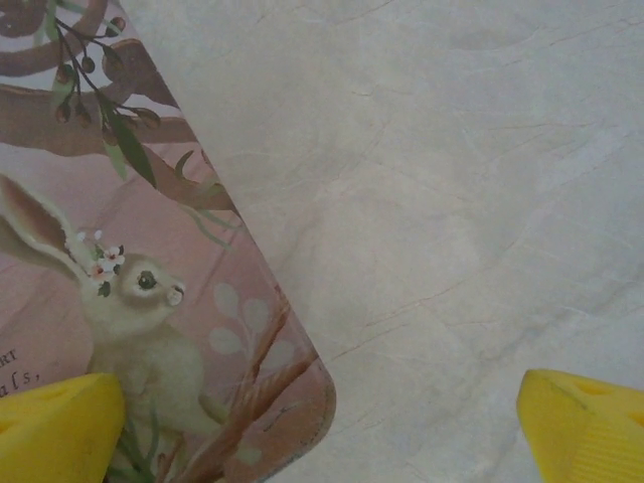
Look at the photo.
Which object, the tin located at (151, 302) or pixel (596, 282), has more distance to the camera?
[A] pixel (596, 282)
[B] the tin located at (151, 302)
A
Can you estimate how far the tin located at (151, 302) is from pixel (212, 426)?
[A] 3.4 centimeters
[B] 2.1 centimeters
[C] 5.3 centimeters
A
Please determine how far apart pixel (40, 281) and pixel (244, 142) are.
[A] 18.9 centimeters
[B] 11.5 centimeters
B
Estimate how far from the lens pixel (40, 281) is.
[A] 19.8 centimeters
[B] 9.4 centimeters
B
hey which is further back, pixel (77, 44) or pixel (244, 142)
[A] pixel (244, 142)
[B] pixel (77, 44)
A
What depth would a depth sensor at the camera report for pixel (578, 161)?
[A] 20.9 centimeters
[B] 5.5 centimeters
[C] 10.7 centimeters
A
Between pixel (449, 124) and pixel (212, 426), which is at greater depth?
[A] pixel (449, 124)
[B] pixel (212, 426)
A
Taking depth into account, what's the distance between pixel (578, 161) and pixel (77, 44)?
[A] 15.1 centimeters
[B] 22.8 centimeters
B
